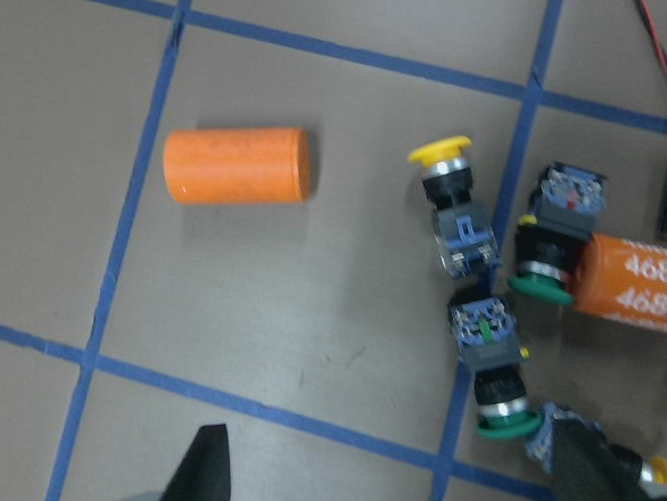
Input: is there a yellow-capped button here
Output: Yes
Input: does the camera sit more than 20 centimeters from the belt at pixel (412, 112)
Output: The camera can't see the belt from here.
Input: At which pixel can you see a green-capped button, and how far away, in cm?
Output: (553, 248), 30.3 centimeters
